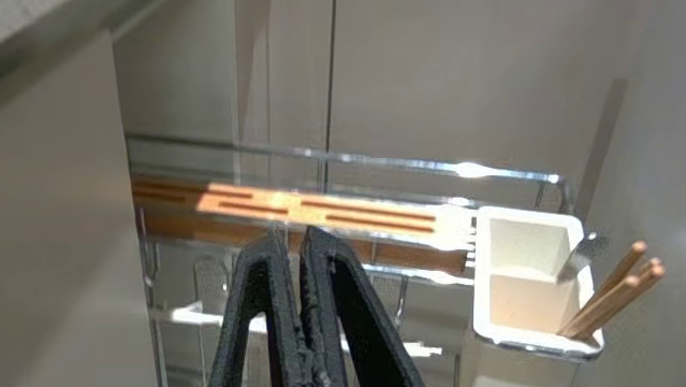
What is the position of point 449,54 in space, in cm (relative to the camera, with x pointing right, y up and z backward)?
(9.7, 13.0, -71.5)

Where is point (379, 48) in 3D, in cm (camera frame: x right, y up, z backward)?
(3.1, 13.9, -71.8)

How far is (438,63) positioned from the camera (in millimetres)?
721

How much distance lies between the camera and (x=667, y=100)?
55.8cm

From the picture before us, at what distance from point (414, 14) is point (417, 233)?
0.763 ft

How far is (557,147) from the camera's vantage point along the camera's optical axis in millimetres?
752

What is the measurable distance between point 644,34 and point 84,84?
48.2 cm

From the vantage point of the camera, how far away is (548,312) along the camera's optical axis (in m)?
0.524

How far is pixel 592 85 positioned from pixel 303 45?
0.277 metres

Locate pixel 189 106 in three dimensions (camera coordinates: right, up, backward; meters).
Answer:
(-0.156, 0.086, -0.700)

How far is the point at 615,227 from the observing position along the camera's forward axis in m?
0.629

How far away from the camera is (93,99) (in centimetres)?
35.9

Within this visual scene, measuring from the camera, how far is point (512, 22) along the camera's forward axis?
69.5 cm

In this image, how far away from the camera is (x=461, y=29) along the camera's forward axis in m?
0.702

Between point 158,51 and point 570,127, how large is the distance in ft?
1.346

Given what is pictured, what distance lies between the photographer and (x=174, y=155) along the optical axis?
72.0cm

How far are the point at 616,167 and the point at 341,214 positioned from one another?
246 millimetres

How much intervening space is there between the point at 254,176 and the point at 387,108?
6.00 inches
